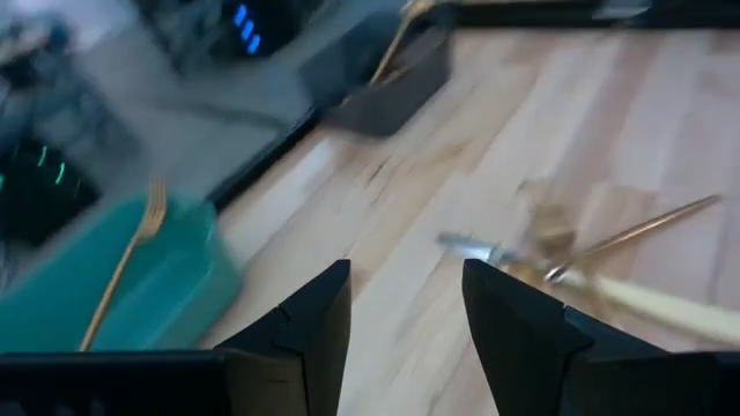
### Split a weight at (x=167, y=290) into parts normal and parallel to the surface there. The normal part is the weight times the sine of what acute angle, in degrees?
88

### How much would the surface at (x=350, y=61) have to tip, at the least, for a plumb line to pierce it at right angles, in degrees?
82

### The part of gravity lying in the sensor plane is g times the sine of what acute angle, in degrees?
47

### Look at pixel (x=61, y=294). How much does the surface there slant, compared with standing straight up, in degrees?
11

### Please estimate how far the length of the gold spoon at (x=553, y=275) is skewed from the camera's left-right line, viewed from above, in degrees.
19

